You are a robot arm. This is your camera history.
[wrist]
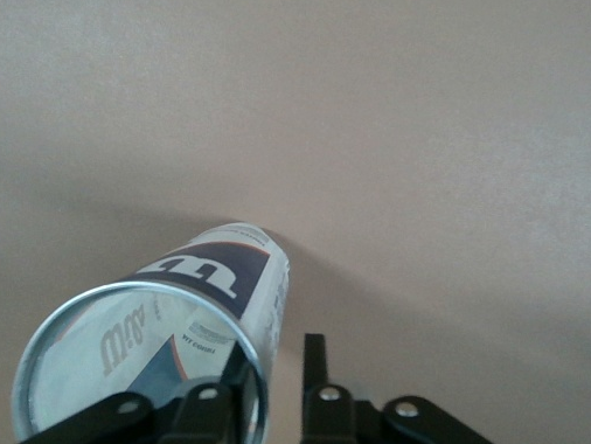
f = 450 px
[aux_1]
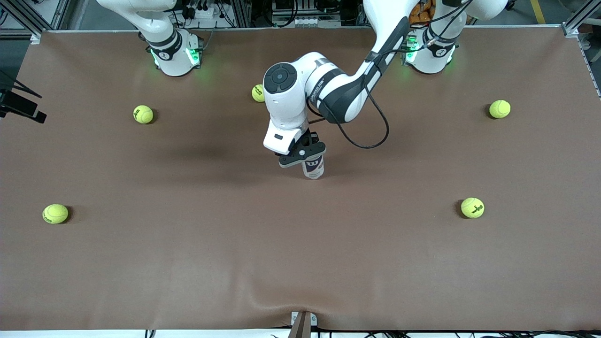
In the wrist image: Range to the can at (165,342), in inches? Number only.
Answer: 8.3
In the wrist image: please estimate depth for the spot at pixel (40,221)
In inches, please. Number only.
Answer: 13.8
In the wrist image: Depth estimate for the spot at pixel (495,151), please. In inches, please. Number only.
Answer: 12.5
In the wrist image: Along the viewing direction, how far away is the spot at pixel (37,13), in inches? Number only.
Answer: 13.2
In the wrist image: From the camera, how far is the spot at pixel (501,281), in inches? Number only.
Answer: 12.8
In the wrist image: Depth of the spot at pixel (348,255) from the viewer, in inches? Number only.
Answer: 13.1
